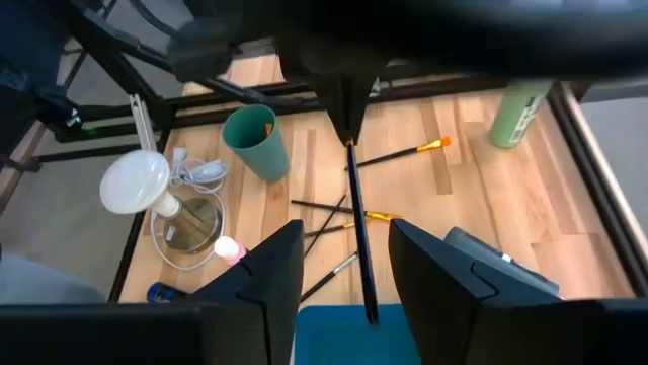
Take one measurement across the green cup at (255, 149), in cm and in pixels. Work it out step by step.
True size ≈ 12.6 cm
Endpoints: (243, 106), (264, 179)
Apparent size = √((264 − 243)² + (179 − 106)²) = 76 px
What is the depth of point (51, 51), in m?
2.523
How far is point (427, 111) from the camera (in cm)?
60.2
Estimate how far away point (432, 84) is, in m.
0.613
